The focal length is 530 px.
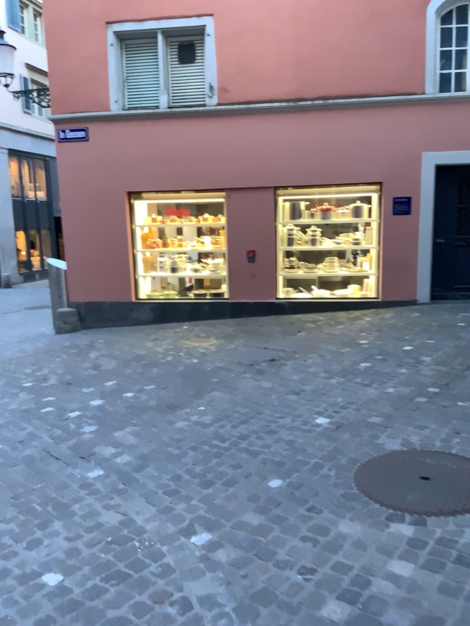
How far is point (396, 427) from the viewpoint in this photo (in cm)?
341

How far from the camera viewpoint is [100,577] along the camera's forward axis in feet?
6.80

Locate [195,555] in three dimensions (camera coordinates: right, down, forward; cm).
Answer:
(-16, 104, 220)

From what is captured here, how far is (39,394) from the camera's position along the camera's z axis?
493cm

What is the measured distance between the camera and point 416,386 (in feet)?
13.8

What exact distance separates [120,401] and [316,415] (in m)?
1.75

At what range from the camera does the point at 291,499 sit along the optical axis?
2600 millimetres

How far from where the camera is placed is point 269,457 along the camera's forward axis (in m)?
3.11

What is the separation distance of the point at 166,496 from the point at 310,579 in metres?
0.98

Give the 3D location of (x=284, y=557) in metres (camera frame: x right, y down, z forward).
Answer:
(0.20, 1.02, 2.13)

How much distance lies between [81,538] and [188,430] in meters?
1.36

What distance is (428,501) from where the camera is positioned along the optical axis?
98.0 inches

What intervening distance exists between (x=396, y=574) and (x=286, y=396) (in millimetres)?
2308

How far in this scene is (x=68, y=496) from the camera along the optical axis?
280 cm

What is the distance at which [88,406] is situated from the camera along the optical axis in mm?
4441

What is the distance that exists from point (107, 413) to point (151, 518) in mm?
1809

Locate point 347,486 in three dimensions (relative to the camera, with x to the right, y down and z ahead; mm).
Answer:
(581, 924, 2686)
